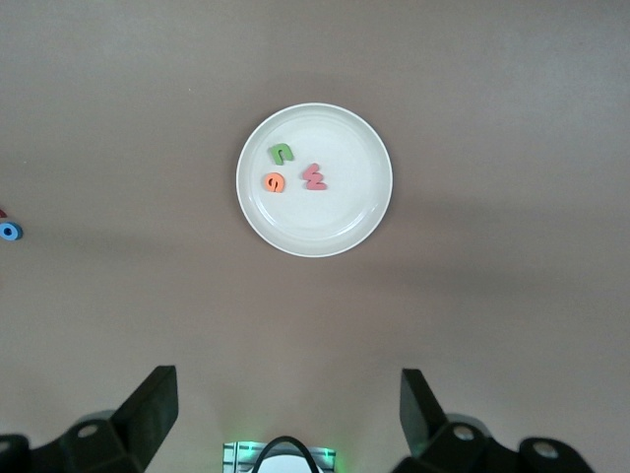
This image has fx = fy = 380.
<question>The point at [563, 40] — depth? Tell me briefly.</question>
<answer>In camera coordinates, the point at [563, 40] has a depth of 45.5 centimeters.</answer>
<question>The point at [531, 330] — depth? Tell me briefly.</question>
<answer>In camera coordinates, the point at [531, 330] has a depth of 58.3 centimeters.</answer>
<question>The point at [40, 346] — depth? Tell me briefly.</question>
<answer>In camera coordinates, the point at [40, 346] has a depth of 58.2 centimeters.</answer>
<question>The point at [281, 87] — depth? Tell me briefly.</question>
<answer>In camera coordinates, the point at [281, 87] has a depth of 46.6 centimeters.</answer>
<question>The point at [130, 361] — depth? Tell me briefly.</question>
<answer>In camera coordinates, the point at [130, 361] has a depth of 59.4 centimeters.</answer>
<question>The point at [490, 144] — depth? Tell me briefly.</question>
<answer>In camera coordinates, the point at [490, 144] has a depth of 49.3 centimeters.</answer>
